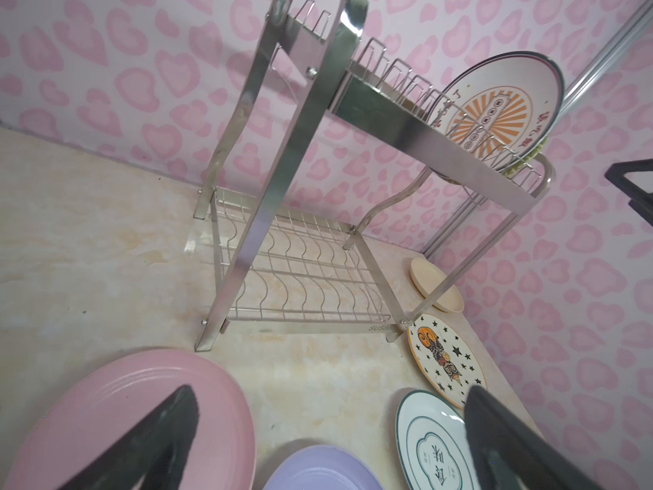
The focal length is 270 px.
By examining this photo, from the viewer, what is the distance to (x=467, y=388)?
1.957 feet

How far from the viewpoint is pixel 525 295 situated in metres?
0.784

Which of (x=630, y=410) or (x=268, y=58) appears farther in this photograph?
(x=630, y=410)

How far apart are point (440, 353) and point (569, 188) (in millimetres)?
562

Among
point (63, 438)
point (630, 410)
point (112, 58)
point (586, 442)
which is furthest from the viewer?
point (586, 442)

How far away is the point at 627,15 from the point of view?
67.3cm

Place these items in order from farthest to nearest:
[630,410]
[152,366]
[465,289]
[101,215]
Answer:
[465,289]
[630,410]
[101,215]
[152,366]

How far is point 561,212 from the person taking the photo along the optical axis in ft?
2.463

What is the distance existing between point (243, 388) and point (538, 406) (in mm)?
779

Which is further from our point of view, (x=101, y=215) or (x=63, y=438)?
(x=101, y=215)

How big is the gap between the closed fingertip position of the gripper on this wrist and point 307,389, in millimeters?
359

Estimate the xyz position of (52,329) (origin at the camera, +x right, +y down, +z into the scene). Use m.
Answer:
(-0.309, 0.089, 0.308)

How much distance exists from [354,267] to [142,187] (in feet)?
1.598

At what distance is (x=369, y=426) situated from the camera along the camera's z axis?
1.399ft

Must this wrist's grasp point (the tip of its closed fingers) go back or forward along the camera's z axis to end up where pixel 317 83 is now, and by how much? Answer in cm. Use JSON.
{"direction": "forward", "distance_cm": 10.8}

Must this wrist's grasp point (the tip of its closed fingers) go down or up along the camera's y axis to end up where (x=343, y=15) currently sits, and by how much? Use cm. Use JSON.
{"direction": "up", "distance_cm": 19.4}

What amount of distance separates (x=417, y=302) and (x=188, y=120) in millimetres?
691

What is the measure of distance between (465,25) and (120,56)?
68.8cm

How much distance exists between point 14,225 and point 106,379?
0.250 m

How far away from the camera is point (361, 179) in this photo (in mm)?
776

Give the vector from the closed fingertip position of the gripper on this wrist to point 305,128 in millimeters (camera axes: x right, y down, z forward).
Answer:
(-17, -140, 129)

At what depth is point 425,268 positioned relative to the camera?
2.946 ft

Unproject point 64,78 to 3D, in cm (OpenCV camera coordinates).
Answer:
(-44.8, -26.7, 46.9)

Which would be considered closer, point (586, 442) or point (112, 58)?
point (112, 58)

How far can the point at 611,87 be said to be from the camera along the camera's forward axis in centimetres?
70.6

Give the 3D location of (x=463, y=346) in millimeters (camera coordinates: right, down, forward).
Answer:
(345, 240, 687)

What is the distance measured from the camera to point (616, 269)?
2.111ft
